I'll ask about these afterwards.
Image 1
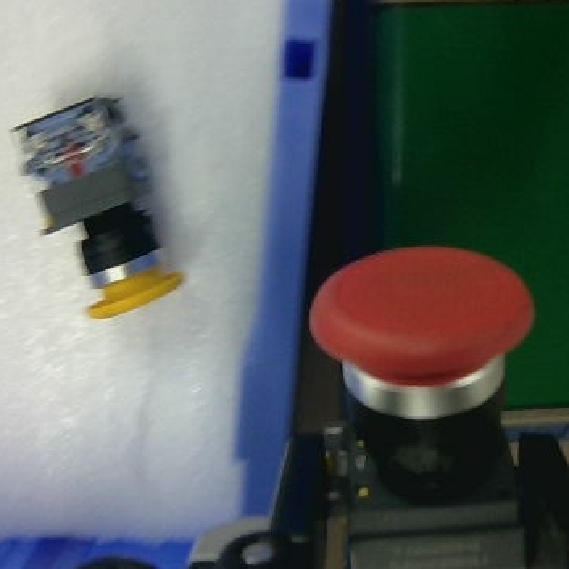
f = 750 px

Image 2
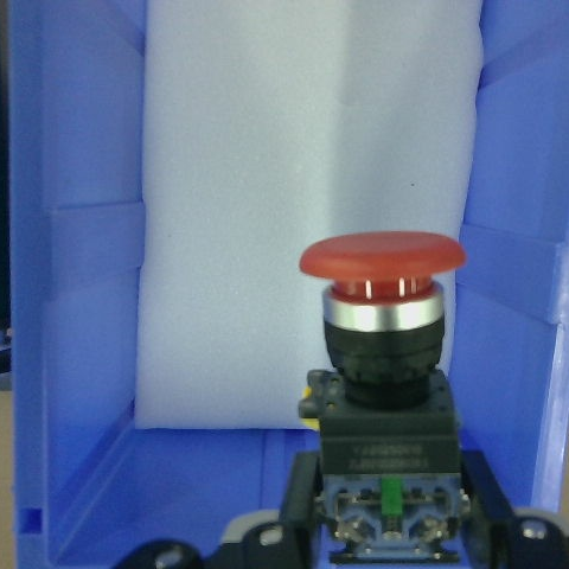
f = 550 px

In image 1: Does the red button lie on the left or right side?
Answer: right
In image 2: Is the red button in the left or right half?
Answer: right
